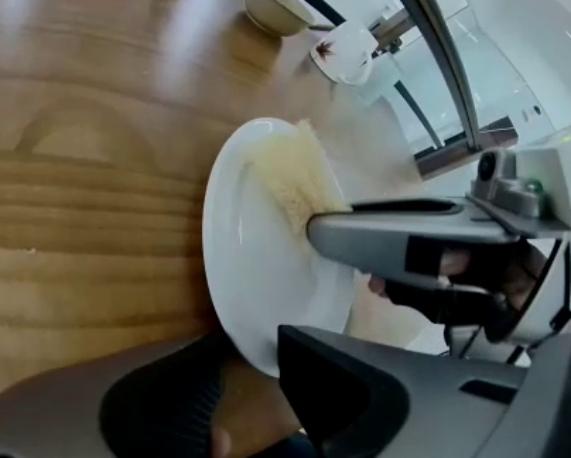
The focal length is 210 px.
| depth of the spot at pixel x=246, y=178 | 12.7 centimeters |
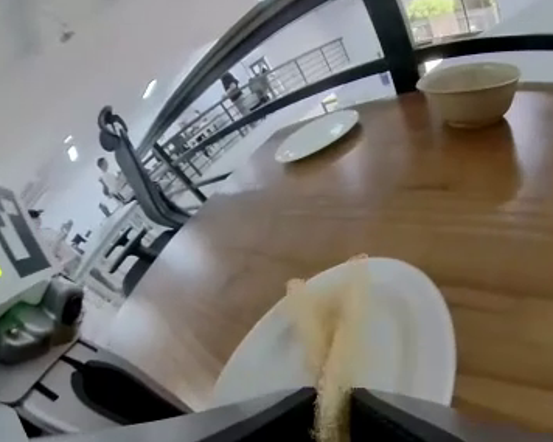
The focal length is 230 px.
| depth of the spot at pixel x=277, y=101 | 65.9 centimeters |
